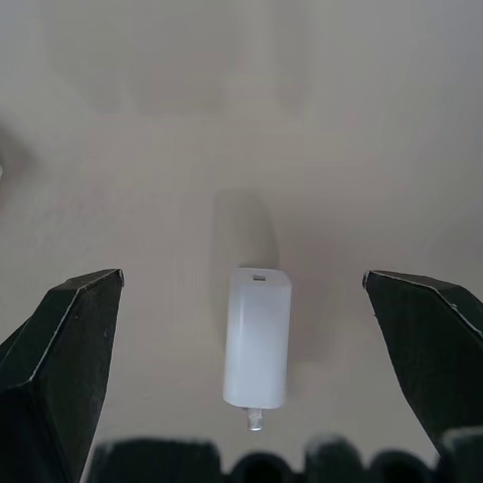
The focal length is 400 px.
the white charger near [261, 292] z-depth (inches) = 6.0
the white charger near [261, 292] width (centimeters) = 2.3
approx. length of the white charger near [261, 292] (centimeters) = 6.7
